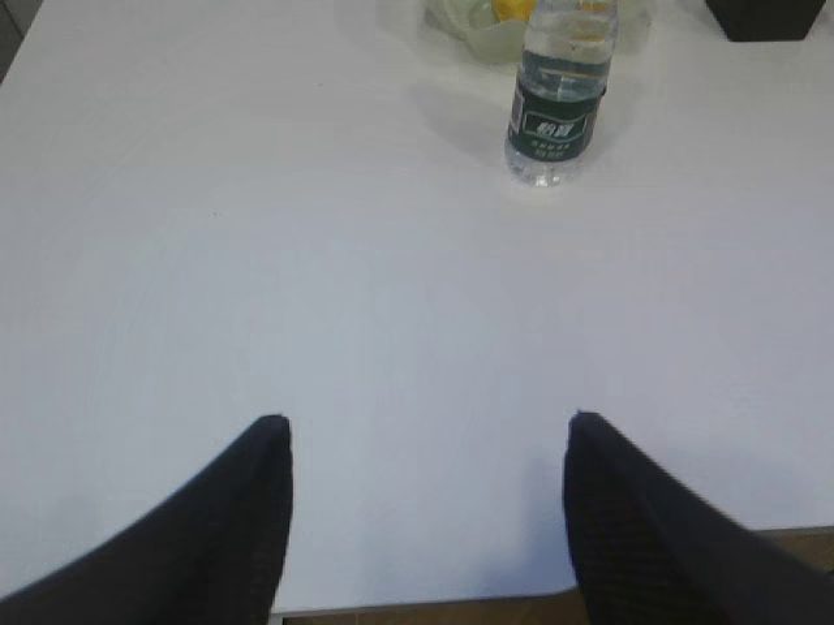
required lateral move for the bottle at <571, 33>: right
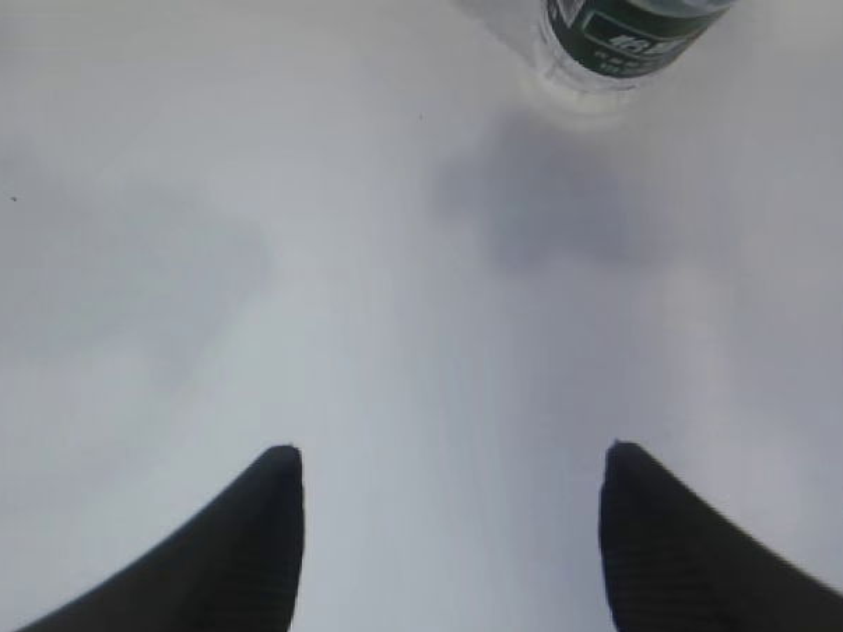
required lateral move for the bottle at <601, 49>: right
